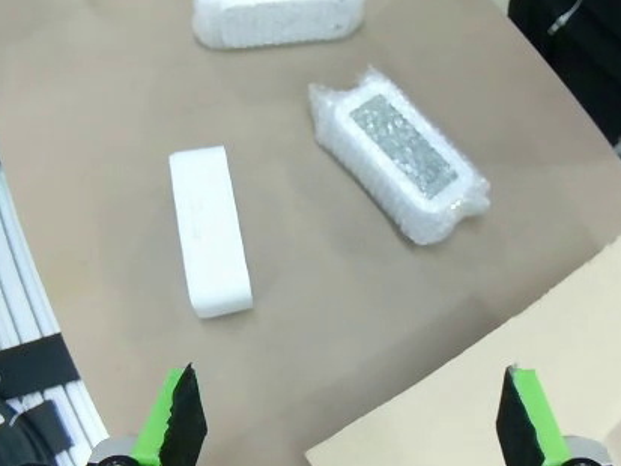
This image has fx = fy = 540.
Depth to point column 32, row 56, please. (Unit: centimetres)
55.2 centimetres
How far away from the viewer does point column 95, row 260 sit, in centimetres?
47.8 centimetres
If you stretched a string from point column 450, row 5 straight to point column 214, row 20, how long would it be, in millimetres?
290 millimetres
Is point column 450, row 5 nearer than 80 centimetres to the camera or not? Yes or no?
Yes
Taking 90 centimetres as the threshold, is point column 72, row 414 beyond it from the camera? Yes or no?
No
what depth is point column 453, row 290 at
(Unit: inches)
19.2 inches
